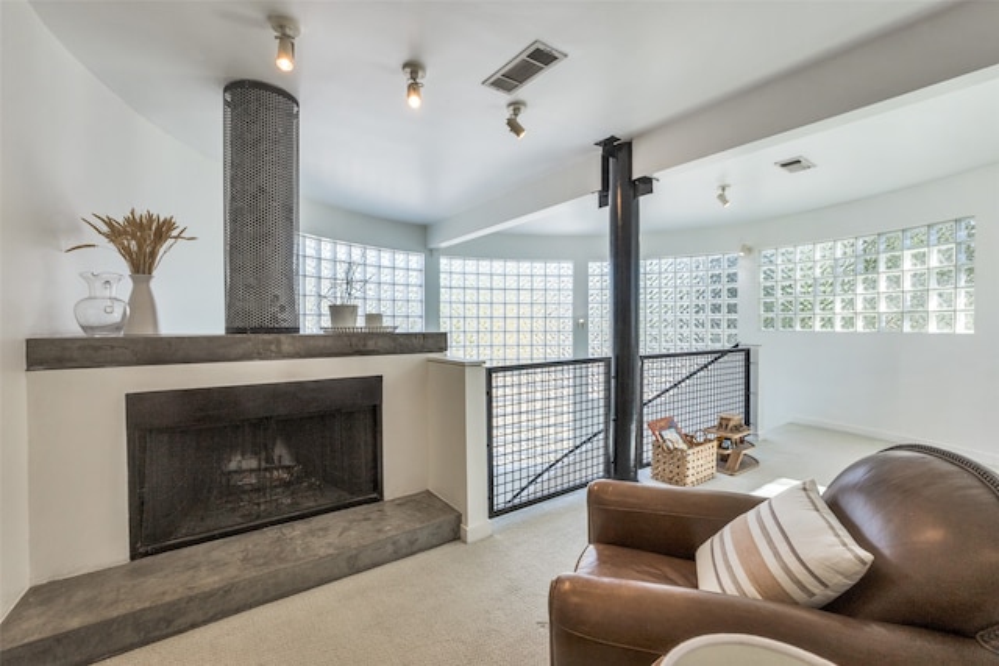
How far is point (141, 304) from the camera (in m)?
1.97
